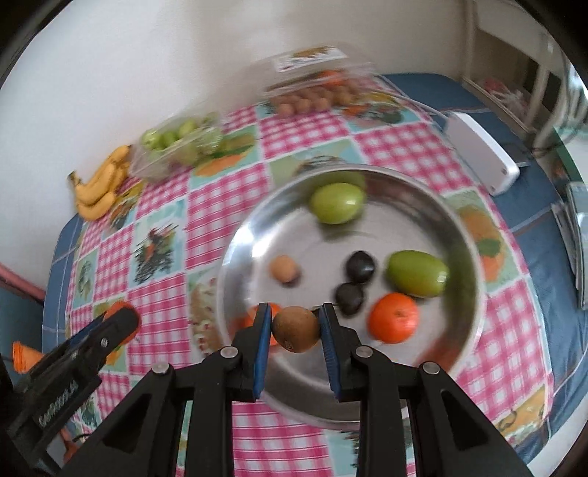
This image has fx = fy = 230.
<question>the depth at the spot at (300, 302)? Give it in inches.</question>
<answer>8.0</answer>
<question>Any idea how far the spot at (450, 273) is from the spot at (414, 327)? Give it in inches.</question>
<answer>2.6</answer>
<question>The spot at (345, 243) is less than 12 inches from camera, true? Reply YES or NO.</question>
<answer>YES</answer>
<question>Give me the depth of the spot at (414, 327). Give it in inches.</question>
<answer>5.7</answer>
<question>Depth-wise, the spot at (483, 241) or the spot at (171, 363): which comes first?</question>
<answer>spot at (483, 241)</answer>
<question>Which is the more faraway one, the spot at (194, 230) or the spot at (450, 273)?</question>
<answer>spot at (194, 230)</answer>
